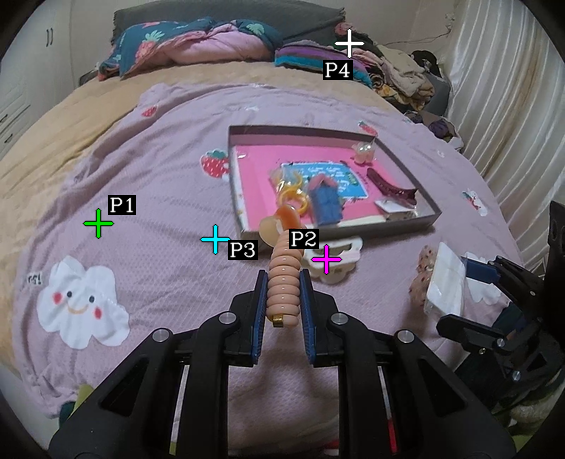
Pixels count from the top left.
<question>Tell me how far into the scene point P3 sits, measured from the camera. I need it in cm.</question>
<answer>~22.6 centimetres.</answer>
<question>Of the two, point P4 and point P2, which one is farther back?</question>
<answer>Point P4.</answer>
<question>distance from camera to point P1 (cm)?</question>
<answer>~20.5 centimetres.</answer>
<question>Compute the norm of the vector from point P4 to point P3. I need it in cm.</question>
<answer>~196.9 centimetres.</answer>
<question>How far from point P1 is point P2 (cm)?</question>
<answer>~28.2 centimetres.</answer>
